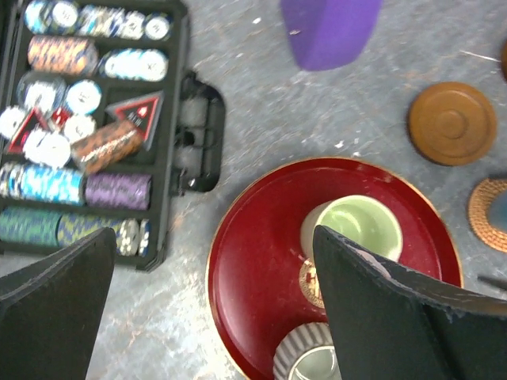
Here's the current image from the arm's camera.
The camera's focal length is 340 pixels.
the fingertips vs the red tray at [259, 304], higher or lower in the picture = higher
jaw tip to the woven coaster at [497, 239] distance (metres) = 0.445
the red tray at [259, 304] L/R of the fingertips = right
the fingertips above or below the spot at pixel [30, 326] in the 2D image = above
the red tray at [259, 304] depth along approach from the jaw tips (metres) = 0.080
